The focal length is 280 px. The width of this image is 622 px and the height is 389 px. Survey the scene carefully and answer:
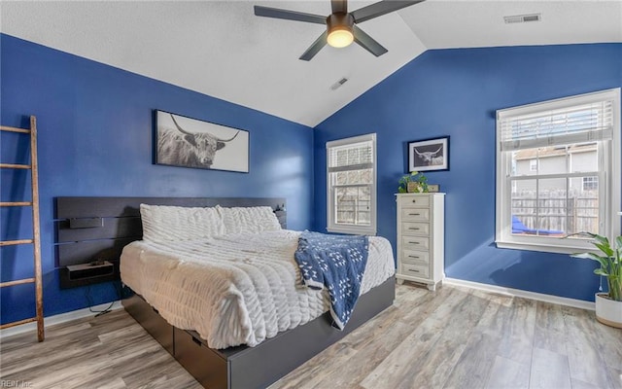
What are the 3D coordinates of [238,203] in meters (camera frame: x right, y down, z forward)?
(-1.04, 0.13, 4.04)

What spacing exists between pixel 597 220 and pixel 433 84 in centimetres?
241

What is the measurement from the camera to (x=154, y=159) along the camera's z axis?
3248 millimetres

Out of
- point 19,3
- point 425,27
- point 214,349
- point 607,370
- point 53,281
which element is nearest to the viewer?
point 214,349

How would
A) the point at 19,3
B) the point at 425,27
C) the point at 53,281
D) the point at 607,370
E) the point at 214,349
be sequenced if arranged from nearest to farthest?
1. the point at 214,349
2. the point at 607,370
3. the point at 19,3
4. the point at 53,281
5. the point at 425,27

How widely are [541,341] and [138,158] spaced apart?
4.15 metres

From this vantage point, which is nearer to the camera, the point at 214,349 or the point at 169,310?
the point at 214,349

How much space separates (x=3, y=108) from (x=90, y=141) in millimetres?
620

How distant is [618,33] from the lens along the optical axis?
8.47 feet

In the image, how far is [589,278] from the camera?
285cm

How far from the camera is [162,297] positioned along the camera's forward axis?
6.36ft

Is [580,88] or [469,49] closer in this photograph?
[580,88]

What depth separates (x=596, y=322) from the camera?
254cm

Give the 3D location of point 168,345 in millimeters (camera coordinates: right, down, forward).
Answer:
(-1031, 1094, 2037)

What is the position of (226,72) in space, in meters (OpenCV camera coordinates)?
(-1.03, -1.50, 3.46)

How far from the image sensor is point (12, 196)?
2.42m

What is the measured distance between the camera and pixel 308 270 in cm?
188

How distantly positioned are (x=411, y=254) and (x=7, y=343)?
399 centimetres

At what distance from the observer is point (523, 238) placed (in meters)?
3.26

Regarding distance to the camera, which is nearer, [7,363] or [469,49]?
[7,363]

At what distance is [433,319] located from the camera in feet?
8.70

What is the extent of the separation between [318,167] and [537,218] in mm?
3301

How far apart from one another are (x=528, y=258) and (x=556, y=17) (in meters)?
2.42
